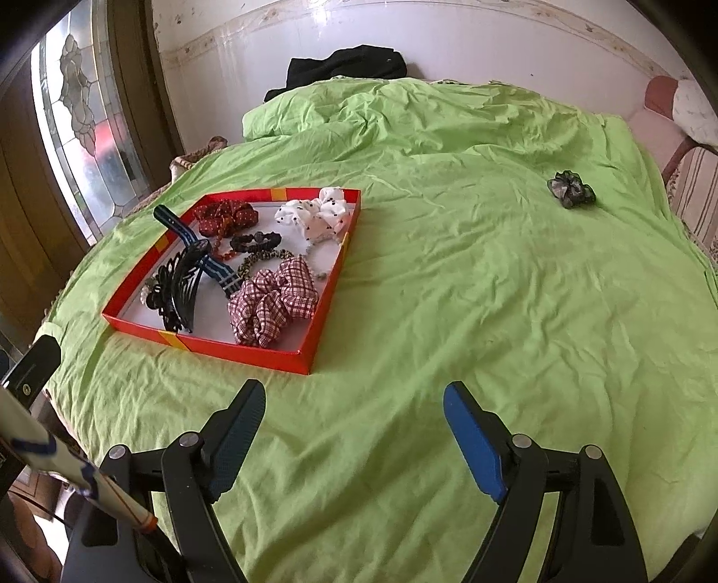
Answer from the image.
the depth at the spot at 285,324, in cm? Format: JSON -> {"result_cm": 21.1}
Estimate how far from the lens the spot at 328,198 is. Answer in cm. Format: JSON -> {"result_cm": 31.5}
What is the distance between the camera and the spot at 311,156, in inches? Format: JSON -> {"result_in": 19.8}
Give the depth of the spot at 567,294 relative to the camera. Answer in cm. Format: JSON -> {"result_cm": 23.7}
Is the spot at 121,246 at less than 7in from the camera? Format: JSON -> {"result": false}
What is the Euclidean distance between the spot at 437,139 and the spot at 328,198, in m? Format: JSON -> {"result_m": 0.349}
